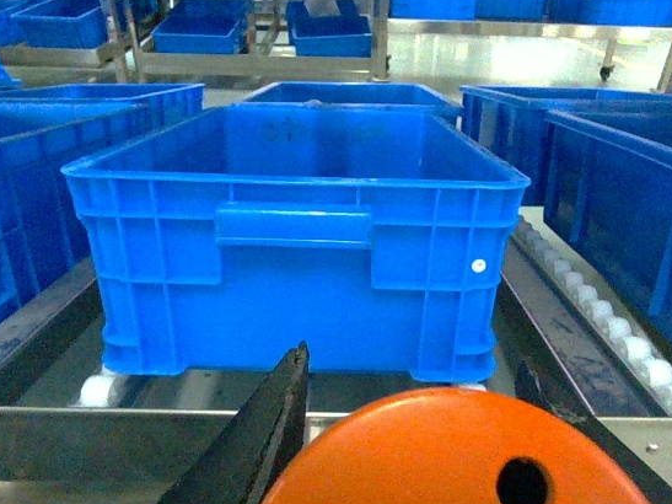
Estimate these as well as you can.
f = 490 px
> Estimate the true distance between the spot at (286, 396) and the spot at (661, 107).
I'd say 88.5 cm.
> Could you work out the distance between the crate at (299, 232) and the spot at (50, 282)? (Use "none" if it's out of view.)
Just about 32.7 cm.
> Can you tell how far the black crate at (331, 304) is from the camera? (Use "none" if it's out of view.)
none
> How far back from the lens is the spot at (344, 259)?
Close to 34.6 cm.
